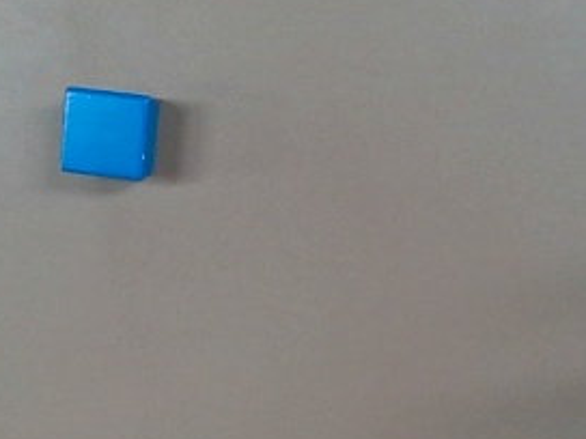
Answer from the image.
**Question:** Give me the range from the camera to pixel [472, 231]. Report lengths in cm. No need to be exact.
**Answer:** Along the camera's viewing axis, pixel [472, 231] is 55 centimeters out.

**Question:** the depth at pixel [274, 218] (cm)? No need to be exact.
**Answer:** The range from the camera to pixel [274, 218] is 55 centimeters.

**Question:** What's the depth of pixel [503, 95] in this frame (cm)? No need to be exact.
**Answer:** Pixel [503, 95] has a depth from the camera of 54 centimeters.

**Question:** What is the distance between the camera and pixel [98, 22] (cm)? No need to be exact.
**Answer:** The image puts pixel [98, 22] at a depth of 53 centimeters.

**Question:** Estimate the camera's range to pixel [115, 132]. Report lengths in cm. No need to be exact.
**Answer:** Along the camera's viewing axis, pixel [115, 132] is 50 centimeters out.

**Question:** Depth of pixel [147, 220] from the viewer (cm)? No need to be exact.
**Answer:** In this image, the depth of pixel [147, 220] is roughly 55 centimeters.

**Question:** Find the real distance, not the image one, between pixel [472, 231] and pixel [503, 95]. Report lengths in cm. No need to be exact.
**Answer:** As the crow flies, pixel [472, 231] to pixel [503, 95] is 9 centimeters.

